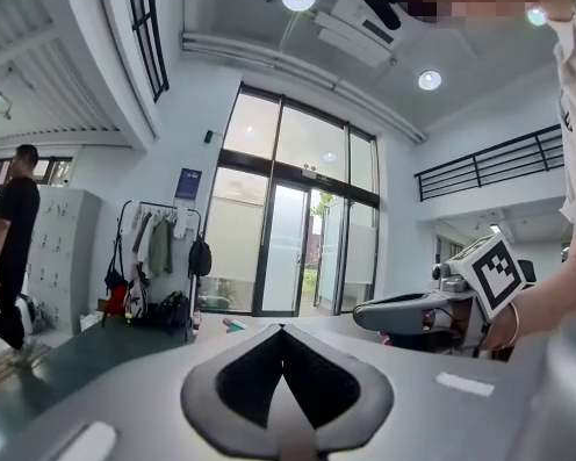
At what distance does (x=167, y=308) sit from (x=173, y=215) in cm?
107.8

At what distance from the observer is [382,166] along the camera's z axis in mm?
3741

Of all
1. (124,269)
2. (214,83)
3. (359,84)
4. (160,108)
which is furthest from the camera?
(359,84)

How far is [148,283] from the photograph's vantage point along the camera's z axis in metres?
1.769

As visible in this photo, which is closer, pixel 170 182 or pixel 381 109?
pixel 170 182

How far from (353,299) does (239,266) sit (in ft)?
7.792

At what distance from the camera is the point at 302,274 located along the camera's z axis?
288.2 centimetres

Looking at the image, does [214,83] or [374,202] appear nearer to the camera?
[214,83]

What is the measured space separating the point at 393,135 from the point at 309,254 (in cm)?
379.1

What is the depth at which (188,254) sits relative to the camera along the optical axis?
2044 millimetres

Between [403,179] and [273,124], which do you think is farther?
[403,179]

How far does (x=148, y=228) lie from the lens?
5.049ft

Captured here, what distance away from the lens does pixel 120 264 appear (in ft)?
5.066

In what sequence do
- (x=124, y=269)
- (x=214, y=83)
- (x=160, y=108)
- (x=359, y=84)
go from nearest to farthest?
(x=124, y=269) < (x=160, y=108) < (x=214, y=83) < (x=359, y=84)

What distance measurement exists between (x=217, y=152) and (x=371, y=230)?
3.282 metres

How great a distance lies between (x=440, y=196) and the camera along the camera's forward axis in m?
3.304

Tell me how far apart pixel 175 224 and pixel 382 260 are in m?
3.708

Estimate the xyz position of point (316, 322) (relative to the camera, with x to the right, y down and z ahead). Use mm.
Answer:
(149, 471, 830)

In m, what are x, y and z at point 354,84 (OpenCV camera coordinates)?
(1.510, -3.287, 3.184)

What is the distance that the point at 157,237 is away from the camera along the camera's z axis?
61.80 inches

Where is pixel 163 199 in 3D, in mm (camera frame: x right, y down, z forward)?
(-1629, -427, 1990)

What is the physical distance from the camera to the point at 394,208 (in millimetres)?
3563

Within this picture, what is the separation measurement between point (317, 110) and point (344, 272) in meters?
3.482
